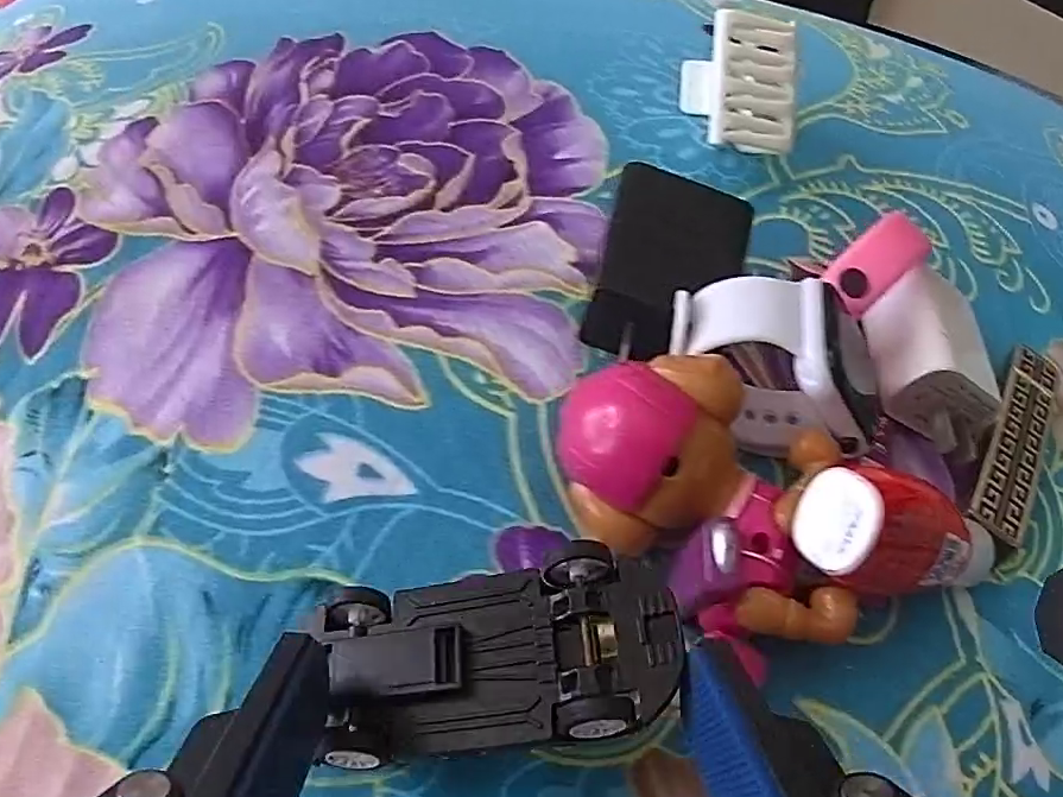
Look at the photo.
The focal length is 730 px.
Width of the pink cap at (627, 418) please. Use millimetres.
27 mm

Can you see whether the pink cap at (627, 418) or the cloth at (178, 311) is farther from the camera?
the cloth

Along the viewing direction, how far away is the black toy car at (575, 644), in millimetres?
116 mm

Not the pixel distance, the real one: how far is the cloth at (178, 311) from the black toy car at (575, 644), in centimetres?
15.6 cm

